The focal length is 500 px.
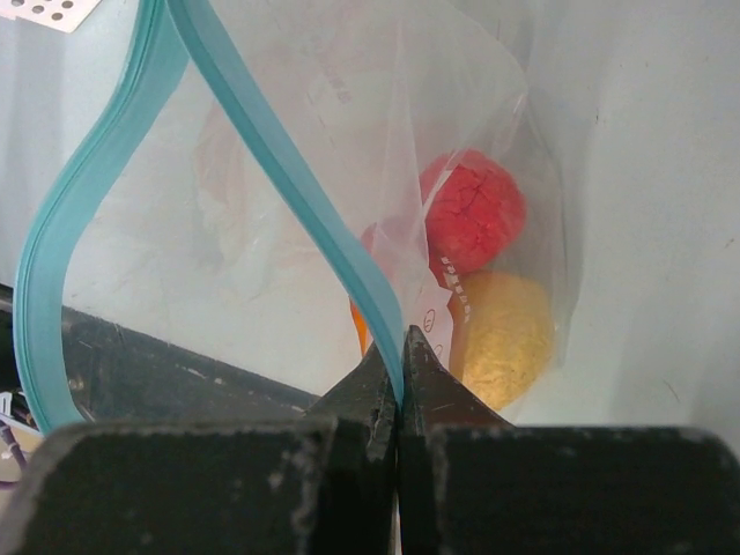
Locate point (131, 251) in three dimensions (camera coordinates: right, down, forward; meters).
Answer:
(-0.210, -0.023, 0.452)

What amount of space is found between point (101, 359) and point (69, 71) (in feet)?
0.86

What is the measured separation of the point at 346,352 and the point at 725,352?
24.7 cm

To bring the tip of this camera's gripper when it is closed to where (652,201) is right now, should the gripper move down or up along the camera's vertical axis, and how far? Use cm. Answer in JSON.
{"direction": "up", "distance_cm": 6.3}

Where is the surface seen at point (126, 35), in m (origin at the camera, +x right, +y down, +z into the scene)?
(-0.204, -0.203, 0.429)

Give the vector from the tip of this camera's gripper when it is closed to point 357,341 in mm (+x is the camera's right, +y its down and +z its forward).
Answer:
(-18, 30, 223)

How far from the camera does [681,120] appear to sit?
27.3 cm

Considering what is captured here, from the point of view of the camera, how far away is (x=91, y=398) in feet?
1.60

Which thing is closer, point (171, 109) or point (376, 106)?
point (376, 106)

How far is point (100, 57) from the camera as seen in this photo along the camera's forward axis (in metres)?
0.45

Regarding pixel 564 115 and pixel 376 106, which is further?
pixel 376 106

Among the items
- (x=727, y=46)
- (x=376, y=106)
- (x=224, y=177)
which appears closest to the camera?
(x=727, y=46)

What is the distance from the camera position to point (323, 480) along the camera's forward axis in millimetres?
33

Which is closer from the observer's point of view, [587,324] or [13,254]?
[587,324]

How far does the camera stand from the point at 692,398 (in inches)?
11.19

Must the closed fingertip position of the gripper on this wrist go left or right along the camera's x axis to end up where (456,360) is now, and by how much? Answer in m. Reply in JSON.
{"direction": "right", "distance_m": 0.039}

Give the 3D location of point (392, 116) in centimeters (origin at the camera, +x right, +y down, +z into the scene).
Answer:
(1.6, -11.0, 33.8)

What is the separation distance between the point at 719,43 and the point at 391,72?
0.20 meters

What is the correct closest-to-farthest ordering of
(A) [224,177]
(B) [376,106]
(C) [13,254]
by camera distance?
(B) [376,106]
(A) [224,177]
(C) [13,254]

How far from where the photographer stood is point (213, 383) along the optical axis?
0.43m

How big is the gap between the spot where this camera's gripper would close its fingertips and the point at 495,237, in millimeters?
152

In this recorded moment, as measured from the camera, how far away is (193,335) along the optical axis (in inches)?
17.05

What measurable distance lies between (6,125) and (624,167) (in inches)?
21.73

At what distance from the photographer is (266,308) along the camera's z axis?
40.1 cm

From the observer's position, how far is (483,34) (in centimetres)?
31.4

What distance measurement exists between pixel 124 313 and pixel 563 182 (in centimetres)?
38.9

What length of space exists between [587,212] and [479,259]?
0.08 meters
